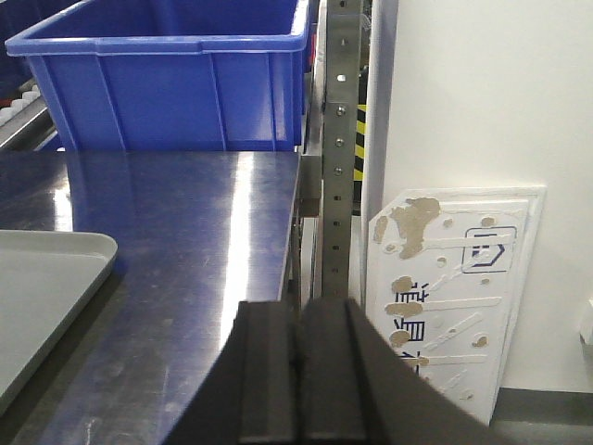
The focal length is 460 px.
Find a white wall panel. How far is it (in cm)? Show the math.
Pixel: (459, 278)
Opposite edges: (368, 271), (518, 306)
Size in the image = √((518 − 368)² + (306 − 271)²) = 154 px
True size ≈ 31.3 cm
Depth = focal length × true size ÷ size in the image = 460 × 31.3 ÷ 154 = 93.5 cm
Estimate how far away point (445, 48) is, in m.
0.704
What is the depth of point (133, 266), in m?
0.376
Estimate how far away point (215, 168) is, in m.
0.553
